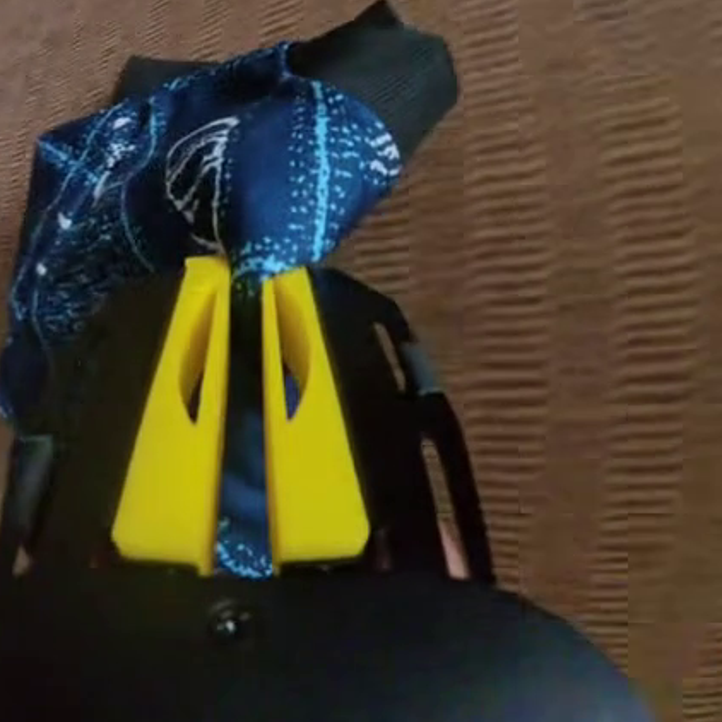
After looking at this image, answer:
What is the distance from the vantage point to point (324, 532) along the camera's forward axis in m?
0.067

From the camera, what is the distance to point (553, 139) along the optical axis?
0.644 ft

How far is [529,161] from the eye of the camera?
20.1cm

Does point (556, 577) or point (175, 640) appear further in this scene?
point (556, 577)

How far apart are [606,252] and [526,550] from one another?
130 mm

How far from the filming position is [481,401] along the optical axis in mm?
217

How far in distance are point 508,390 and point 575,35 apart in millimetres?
166

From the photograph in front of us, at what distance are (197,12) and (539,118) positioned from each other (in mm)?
251

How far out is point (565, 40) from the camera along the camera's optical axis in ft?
0.618

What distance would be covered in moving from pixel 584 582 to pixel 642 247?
0.470 feet

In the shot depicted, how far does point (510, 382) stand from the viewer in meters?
0.211

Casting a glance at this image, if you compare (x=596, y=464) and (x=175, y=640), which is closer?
(x=175, y=640)

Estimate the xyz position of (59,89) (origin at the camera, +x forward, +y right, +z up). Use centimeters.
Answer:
(33.1, -26.9, 24.0)

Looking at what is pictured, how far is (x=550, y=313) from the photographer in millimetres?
203

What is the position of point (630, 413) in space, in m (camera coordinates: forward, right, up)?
(0.193, 0.113, -0.026)

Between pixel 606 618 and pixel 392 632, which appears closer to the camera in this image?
pixel 392 632

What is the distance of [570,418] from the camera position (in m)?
0.203

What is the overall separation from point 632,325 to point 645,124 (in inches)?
3.39

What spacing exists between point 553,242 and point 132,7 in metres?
0.371

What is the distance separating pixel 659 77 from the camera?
0.573 ft

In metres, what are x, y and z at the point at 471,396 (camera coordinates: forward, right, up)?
(0.218, 0.049, -0.016)
